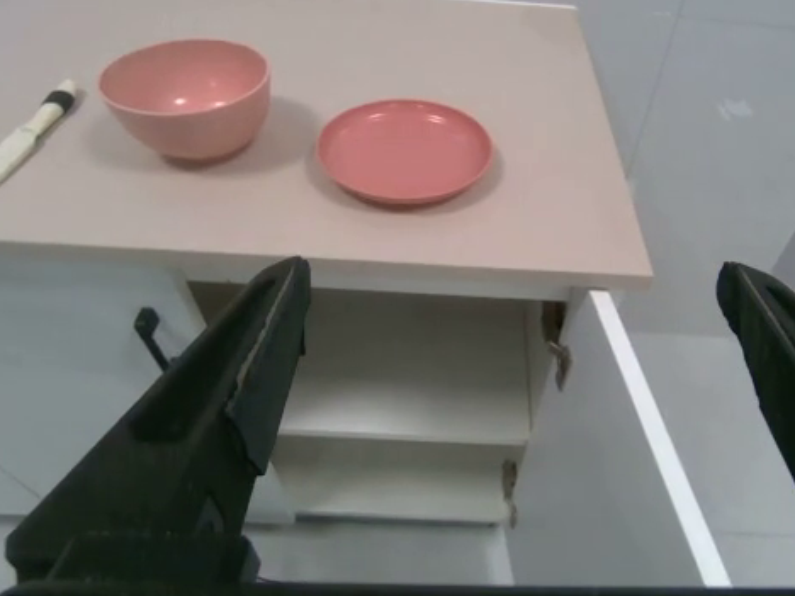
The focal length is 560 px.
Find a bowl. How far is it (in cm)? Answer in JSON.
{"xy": [184, 95], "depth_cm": 54.9}
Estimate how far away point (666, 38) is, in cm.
88.9
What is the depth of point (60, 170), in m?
0.49
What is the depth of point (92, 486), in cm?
6.8
